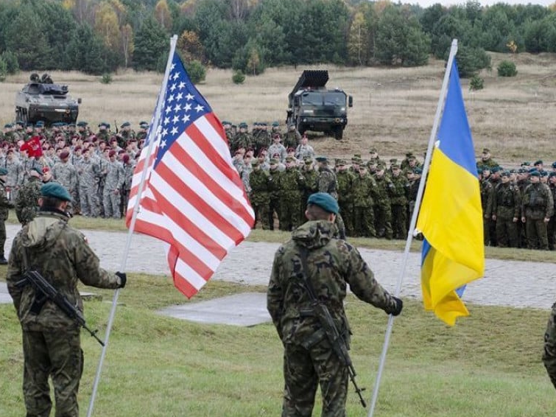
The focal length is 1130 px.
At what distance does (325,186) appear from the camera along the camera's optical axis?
24.5m

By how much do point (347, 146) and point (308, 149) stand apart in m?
12.0

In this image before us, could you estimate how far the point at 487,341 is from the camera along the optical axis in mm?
13960

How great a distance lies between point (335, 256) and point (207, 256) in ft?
6.09

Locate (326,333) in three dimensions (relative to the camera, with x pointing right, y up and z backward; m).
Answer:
(0.32, -0.82, -7.44)

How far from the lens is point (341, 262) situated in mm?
7490

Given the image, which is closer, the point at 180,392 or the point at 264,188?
the point at 180,392

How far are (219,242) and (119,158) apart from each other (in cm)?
1958

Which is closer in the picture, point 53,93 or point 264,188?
point 264,188

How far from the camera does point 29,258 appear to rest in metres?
7.83

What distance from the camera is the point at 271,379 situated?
1080cm

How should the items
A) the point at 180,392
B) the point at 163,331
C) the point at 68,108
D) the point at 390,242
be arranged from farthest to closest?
the point at 68,108, the point at 390,242, the point at 163,331, the point at 180,392

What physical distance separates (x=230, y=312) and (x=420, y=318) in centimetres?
256

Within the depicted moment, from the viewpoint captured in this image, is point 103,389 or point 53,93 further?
point 53,93

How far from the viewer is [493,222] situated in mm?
24272

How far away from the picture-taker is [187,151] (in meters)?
9.30

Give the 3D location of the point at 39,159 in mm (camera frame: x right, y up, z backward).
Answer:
(-5665, 1163, -26808)

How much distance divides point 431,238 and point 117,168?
65.6 ft

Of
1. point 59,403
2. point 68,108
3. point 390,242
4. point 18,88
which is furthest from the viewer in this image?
point 18,88

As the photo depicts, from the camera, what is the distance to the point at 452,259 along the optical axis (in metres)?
8.13

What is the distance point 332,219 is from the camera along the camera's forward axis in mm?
7620

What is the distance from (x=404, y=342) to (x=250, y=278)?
4.89m

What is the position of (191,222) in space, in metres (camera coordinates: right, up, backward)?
(-0.70, -0.12, -9.10)
